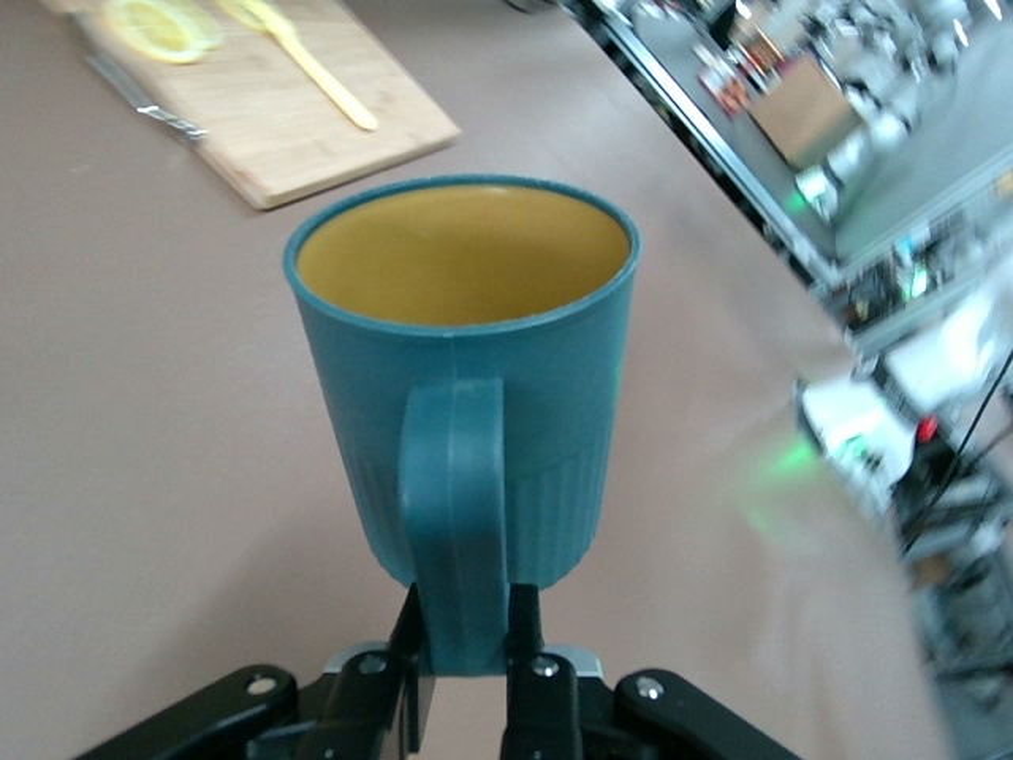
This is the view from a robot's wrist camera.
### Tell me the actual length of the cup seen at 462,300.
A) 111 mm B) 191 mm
A

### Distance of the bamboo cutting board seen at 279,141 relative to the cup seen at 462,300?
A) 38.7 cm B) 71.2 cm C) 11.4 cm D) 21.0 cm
A

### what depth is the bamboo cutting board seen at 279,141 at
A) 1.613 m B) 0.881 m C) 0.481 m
C

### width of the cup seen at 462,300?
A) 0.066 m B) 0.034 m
A

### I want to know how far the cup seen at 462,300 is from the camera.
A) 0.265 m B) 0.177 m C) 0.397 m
B

